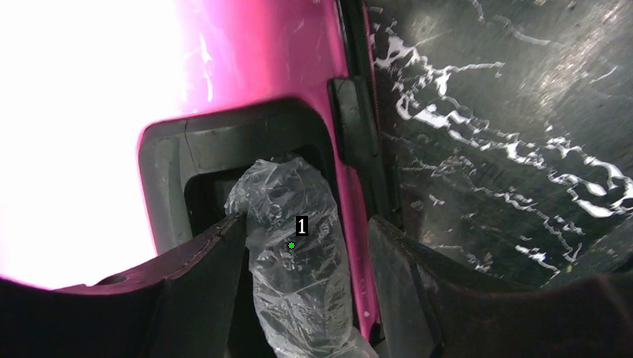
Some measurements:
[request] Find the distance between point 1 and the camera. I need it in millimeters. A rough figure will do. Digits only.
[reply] 136
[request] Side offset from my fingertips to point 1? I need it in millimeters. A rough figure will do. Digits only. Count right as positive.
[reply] -6
